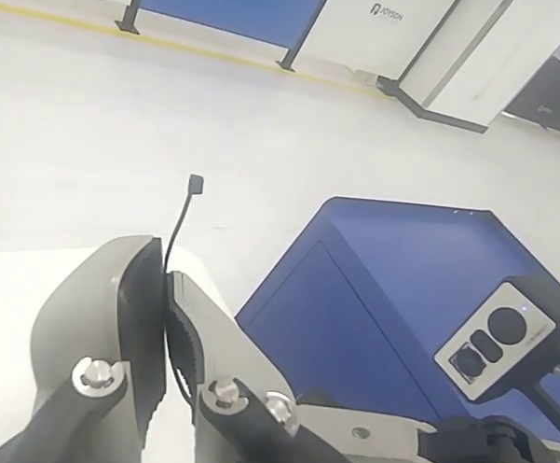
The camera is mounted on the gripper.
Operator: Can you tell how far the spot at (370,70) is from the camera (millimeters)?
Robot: Approximately 4458 mm.
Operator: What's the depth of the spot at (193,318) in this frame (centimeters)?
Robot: Approximately 10.6 cm.
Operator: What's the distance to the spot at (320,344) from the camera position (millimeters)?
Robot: Approximately 588 mm.
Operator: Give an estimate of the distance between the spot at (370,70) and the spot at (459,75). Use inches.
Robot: Approximately 31.0 in.
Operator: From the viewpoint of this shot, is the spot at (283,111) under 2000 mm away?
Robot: No.
